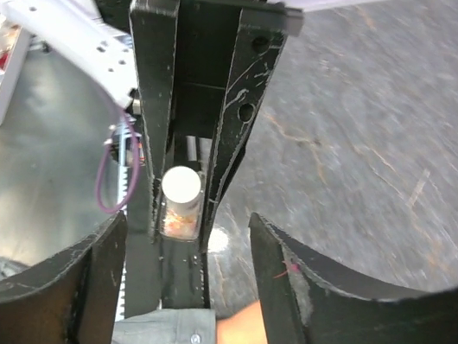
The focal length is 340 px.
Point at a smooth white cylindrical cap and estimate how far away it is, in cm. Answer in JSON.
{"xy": [181, 184], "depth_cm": 14.2}
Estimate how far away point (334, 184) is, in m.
0.50
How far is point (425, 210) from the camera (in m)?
0.47
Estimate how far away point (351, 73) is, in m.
0.57
